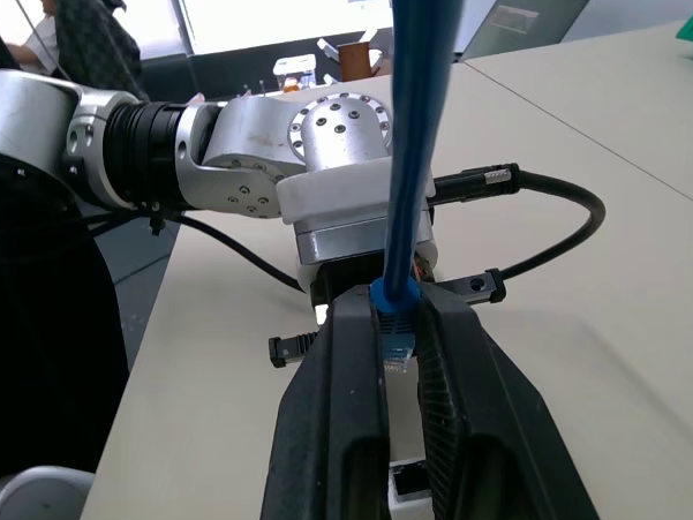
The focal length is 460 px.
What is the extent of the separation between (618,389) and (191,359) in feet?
0.707

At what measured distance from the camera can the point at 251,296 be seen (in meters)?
0.283

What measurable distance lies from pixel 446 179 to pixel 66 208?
0.224 meters

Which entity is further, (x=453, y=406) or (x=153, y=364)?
(x=153, y=364)

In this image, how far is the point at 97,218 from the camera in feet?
0.916

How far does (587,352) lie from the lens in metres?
0.226

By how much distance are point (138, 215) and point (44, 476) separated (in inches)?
7.97

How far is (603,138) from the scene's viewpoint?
0.398 metres

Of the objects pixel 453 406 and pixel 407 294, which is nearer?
pixel 453 406

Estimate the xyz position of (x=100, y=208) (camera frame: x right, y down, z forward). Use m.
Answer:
(-0.148, -0.031, 0.272)

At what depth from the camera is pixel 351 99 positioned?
9.00 inches

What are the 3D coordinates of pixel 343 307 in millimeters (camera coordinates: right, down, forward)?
(-1, 8, 82)

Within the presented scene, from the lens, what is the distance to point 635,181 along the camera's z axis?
33.9cm

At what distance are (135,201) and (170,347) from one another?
0.087m

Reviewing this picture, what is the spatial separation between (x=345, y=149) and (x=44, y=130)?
0.165m

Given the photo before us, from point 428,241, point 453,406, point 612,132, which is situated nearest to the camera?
point 453,406

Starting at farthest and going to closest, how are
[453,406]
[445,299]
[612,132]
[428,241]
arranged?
[612,132]
[428,241]
[445,299]
[453,406]

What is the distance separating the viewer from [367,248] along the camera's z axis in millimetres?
152

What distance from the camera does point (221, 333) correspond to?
26.3 centimetres

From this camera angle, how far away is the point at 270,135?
9.11 inches

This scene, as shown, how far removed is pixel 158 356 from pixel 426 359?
219 mm

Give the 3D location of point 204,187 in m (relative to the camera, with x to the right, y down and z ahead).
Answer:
(-0.076, -0.039, 0.245)

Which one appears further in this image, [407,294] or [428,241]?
[428,241]
